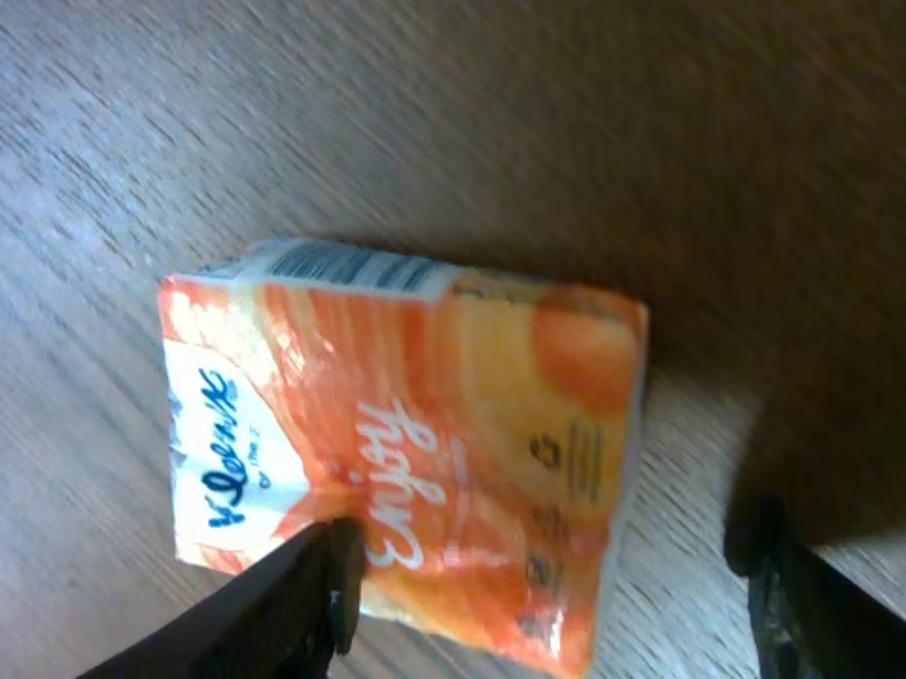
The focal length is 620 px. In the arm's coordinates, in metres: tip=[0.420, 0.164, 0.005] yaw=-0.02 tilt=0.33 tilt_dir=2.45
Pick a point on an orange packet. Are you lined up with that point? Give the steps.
Orange packet: at (407, 388)
Spot straight below the gripper: (538, 562)
Gap right in the image ≈ -0.016 m
Gap up in the image ≈ 0.030 m
Image right, in the arm's axes = (cos(yaw), sin(yaw)) = (cos(-0.02), sin(-0.02)) = (1.000, -0.020)
Image up, in the arm's axes = (-sin(yaw), cos(yaw)) = (0.020, 1.000)
Move = gap right × image right + gap up × image up = -0.016 × (1.000, -0.020) + 0.030 × (0.020, 1.000) = (-0.015, 0.030) m
Target = tip + move = (0.420, 0.164) + (-0.015, 0.030) = (0.405, 0.194) m
Distance to move = √((-0.015)² + 0.030²) = 0.034 m
Lined up (within 0.02 m)? 0.034 ≥ 0.02, so no
